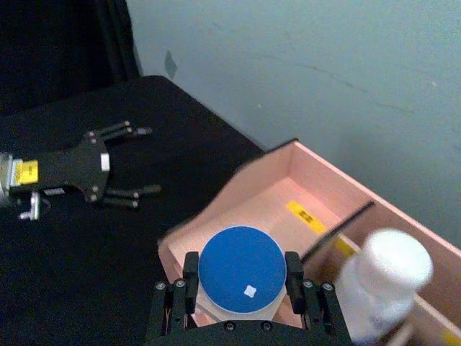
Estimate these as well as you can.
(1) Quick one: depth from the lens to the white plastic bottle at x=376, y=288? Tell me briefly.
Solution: 16.7 centimetres, roughly.
